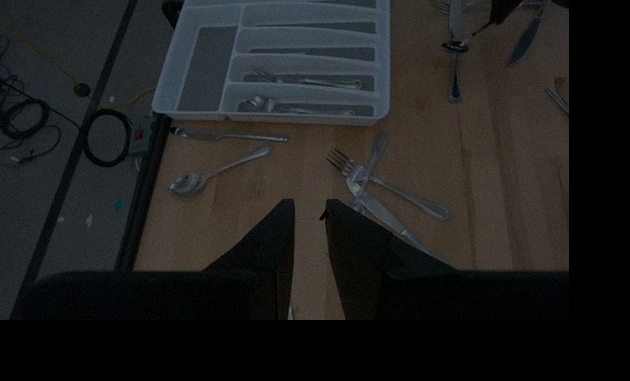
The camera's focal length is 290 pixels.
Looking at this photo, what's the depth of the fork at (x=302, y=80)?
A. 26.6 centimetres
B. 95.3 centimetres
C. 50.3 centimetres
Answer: C. 50.3 centimetres
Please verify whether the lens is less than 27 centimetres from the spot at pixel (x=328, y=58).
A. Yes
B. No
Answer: B. No
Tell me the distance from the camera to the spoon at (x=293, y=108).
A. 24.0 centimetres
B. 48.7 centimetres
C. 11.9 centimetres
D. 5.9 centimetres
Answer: B. 48.7 centimetres
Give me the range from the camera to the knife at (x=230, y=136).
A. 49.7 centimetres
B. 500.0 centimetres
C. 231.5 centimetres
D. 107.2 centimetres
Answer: A. 49.7 centimetres
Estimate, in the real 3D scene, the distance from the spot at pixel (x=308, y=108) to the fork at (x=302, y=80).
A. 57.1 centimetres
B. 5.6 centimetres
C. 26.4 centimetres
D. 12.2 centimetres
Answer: B. 5.6 centimetres
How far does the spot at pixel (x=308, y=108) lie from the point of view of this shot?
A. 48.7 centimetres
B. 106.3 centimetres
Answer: A. 48.7 centimetres
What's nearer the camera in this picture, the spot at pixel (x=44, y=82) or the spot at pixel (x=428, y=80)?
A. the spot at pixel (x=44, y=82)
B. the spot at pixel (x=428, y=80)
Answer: B. the spot at pixel (x=428, y=80)
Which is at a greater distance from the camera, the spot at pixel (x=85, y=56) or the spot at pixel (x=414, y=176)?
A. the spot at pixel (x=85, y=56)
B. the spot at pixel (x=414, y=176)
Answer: A. the spot at pixel (x=85, y=56)
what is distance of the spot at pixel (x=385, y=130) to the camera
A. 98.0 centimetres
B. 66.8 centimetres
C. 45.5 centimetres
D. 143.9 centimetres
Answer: C. 45.5 centimetres
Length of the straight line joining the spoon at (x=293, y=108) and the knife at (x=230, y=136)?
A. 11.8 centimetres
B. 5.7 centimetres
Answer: A. 11.8 centimetres
